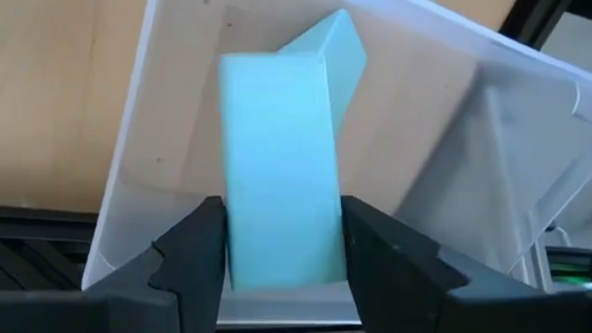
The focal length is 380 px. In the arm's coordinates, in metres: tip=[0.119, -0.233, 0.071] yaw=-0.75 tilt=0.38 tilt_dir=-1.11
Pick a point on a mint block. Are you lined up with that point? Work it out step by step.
Mint block: at (281, 162)
Spot straight below the gripper: (277, 215)
Gap right in the picture: about -0.003 m
Gap up in the picture: about 0.022 m
Picture right, in the arm's axes = (cos(yaw), sin(yaw)) = (cos(-0.75), sin(-0.75)) = (0.732, -0.682)
Picture up, in the arm's axes = (-sin(yaw), cos(yaw)) = (0.682, 0.732)
Move = gap right * picture right + gap up * picture up = -0.003 * (0.732, -0.682) + 0.022 * (0.682, 0.732) = (0.013, 0.018) m
Goal = tip + move = (0.119, -0.233) + (0.013, 0.018) = (0.132, -0.215) m
Length of the move = sqrt(0.013^2 + 0.018^2) = 0.022 m
Lined up (within 0.02 m)? 0.022 >= 0.02, so no
